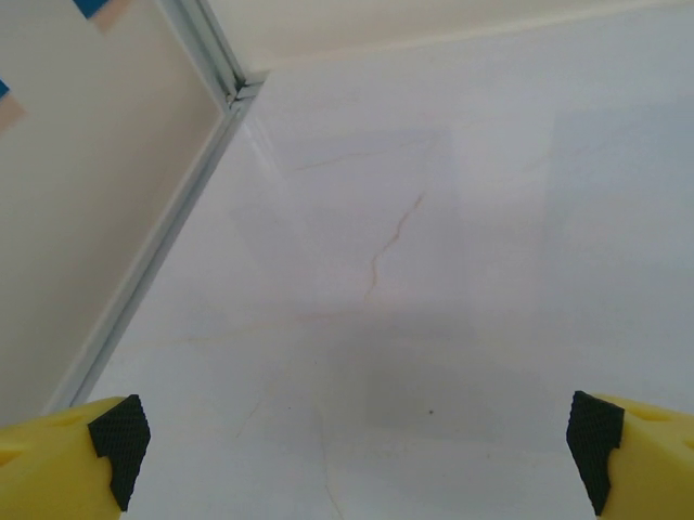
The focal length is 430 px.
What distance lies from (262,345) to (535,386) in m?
0.162

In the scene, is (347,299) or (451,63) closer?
(347,299)

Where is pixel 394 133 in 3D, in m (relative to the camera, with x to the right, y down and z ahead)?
(0.041, -0.110, 0.371)

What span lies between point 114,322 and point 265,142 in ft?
0.701

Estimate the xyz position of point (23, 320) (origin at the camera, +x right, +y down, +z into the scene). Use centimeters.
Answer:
(-25.1, 4.7, 32.6)

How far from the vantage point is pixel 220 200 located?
1.257ft

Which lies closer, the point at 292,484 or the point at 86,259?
the point at 292,484

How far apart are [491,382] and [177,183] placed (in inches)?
15.34

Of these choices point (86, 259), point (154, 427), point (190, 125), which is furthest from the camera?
point (190, 125)

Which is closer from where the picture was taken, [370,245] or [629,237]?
[629,237]

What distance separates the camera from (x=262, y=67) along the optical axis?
54.3 cm

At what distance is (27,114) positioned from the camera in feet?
1.088

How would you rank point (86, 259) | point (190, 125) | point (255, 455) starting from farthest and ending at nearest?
point (190, 125)
point (86, 259)
point (255, 455)

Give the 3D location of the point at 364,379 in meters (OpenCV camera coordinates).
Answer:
(0.010, 0.068, 0.241)

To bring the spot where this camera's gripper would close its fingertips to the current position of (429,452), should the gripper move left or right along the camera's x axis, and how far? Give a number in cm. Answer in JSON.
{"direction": "right", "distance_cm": 3.9}

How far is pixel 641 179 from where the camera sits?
0.271 meters

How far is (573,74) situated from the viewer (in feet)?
1.161

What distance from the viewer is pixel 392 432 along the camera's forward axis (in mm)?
220

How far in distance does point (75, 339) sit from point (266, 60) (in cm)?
38.6

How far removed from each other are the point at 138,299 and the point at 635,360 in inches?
13.30

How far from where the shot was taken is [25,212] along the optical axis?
33.0 centimetres

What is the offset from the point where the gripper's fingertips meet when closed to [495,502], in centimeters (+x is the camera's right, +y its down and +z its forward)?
(6.4, 7.4, 9.5)

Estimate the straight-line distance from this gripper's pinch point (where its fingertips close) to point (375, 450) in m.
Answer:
0.139

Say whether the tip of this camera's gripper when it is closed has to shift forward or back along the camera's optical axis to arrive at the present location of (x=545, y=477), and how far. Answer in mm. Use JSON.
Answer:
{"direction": "forward", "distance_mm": 96}

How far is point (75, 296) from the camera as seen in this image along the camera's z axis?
1.198 feet

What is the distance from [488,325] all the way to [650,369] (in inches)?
3.05

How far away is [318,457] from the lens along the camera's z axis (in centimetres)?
22.2
